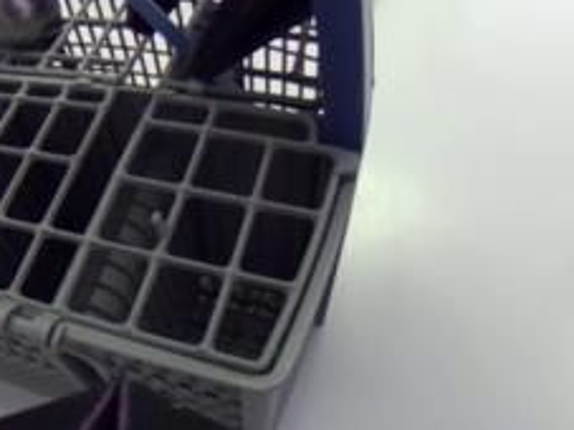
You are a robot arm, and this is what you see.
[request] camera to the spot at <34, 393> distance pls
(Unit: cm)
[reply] 22.4 centimetres from the camera.
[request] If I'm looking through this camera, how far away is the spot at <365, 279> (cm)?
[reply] I'd say 26.1 centimetres.
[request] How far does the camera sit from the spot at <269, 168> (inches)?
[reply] 5.6 inches, roughly.
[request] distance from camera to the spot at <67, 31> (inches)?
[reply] Depth: 6.7 inches.
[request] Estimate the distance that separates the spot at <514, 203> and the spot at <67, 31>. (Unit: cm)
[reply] Straight line: 23.1 centimetres.
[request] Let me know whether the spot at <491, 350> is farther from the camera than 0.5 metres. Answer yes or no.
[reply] No.
